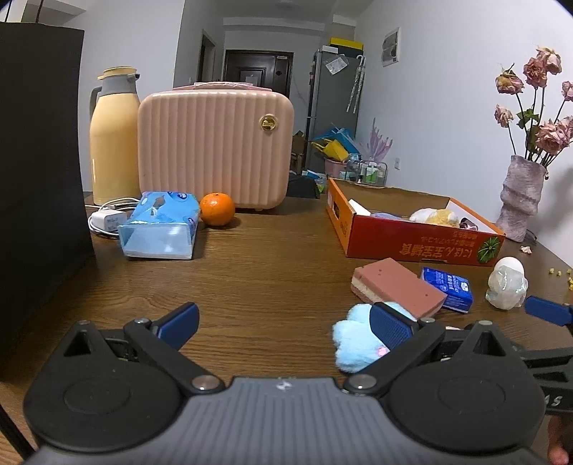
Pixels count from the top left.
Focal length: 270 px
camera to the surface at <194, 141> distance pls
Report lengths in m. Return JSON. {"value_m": 0.449}
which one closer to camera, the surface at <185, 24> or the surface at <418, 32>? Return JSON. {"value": "surface at <418, 32>"}
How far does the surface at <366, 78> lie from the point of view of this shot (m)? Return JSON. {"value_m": 2.480}
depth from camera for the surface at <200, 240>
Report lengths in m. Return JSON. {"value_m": 0.406}
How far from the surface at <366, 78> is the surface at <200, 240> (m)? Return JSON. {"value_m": 2.918}
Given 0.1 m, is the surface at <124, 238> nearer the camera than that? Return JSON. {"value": false}
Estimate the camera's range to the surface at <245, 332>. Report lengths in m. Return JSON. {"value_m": 0.248}
